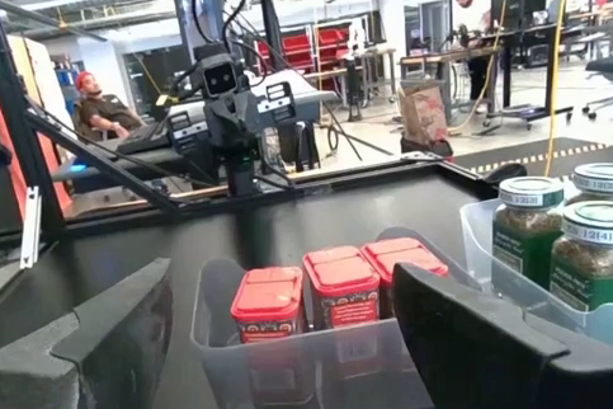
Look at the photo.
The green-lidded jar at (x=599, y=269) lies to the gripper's right.
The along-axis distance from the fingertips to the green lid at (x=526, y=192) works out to 22.6 centimetres.
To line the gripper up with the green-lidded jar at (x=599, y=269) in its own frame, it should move 23.7 centimetres right and 8.6 centimetres down.
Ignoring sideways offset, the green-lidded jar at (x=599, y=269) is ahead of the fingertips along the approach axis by 15.8 centimetres.
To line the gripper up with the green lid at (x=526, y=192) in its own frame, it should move 21.9 centimetres right and 5.1 centimetres down.
